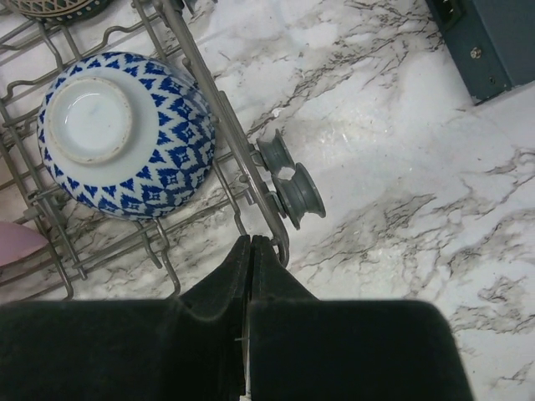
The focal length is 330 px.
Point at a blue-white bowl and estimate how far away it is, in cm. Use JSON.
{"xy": [127, 135], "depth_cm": 17.9}
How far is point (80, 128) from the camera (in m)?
0.179
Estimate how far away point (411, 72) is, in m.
0.236
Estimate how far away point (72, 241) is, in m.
0.252
